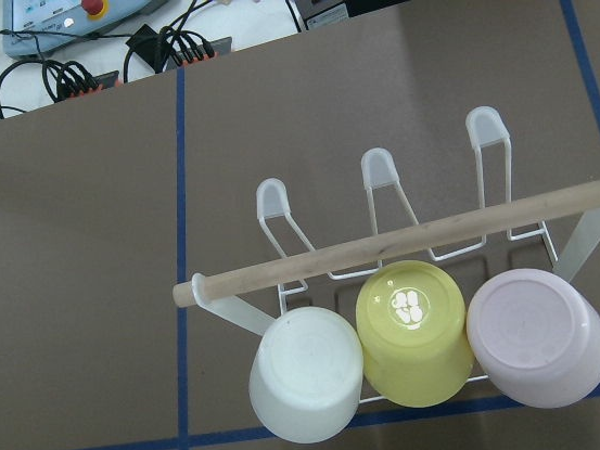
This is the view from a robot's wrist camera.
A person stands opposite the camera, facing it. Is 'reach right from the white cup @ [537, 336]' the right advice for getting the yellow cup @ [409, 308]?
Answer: Yes.
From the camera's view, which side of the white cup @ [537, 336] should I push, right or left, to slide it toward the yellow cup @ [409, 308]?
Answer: Right.
